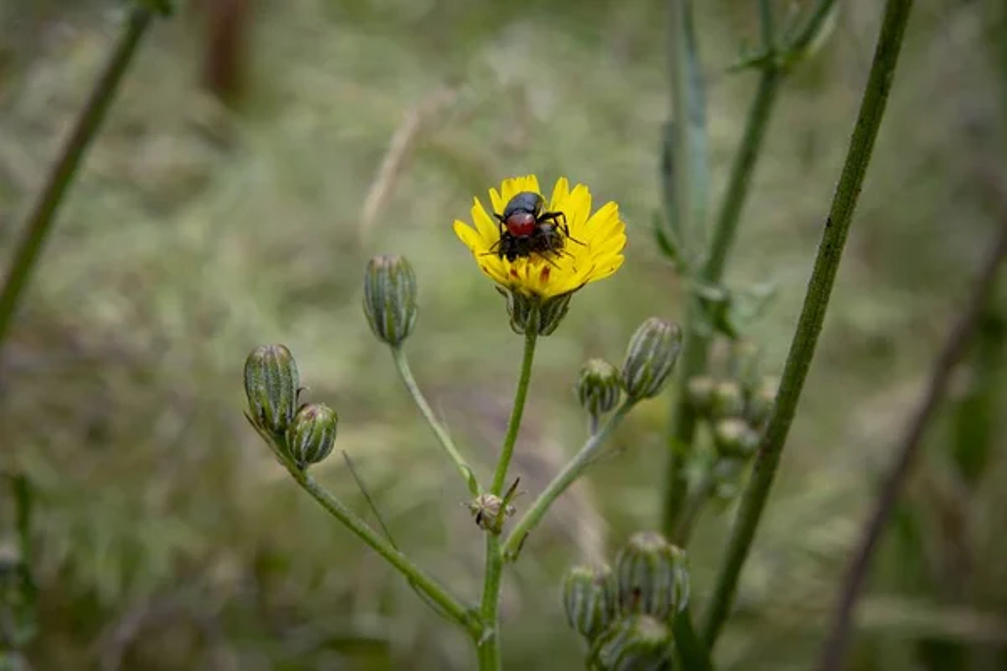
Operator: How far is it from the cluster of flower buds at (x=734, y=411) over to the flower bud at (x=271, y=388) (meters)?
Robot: Around 0.082 meters.
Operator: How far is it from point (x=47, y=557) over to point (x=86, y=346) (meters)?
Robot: Around 0.051 meters.
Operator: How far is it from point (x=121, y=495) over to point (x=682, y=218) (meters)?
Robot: Around 0.148 meters.
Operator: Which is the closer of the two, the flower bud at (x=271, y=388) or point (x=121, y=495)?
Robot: The nearer one is the flower bud at (x=271, y=388).
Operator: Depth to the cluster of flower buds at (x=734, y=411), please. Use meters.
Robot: 0.293 meters.
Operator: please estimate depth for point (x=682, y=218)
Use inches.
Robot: About 12.4 inches.
